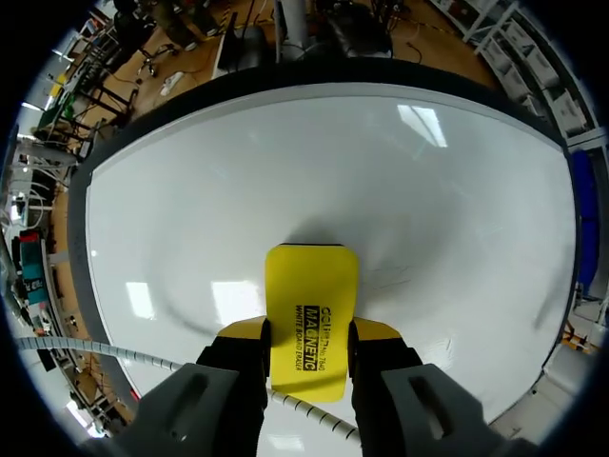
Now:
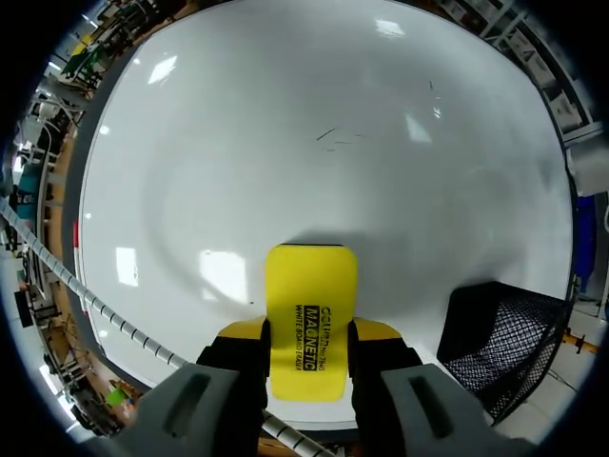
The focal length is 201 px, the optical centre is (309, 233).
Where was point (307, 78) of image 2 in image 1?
hidden
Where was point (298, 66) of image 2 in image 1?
hidden
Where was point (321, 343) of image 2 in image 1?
moved
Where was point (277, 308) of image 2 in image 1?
moved
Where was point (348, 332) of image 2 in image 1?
on the gripper
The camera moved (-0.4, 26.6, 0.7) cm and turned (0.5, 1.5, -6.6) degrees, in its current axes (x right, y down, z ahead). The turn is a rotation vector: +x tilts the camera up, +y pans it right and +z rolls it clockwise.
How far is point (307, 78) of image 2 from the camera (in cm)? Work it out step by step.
Match in image 1: hidden, so can't triangulate
Depth ≈ 13.2 cm
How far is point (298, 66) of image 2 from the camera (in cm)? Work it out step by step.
Match in image 1: hidden, so can't triangulate
Depth ≈ 13.2 cm
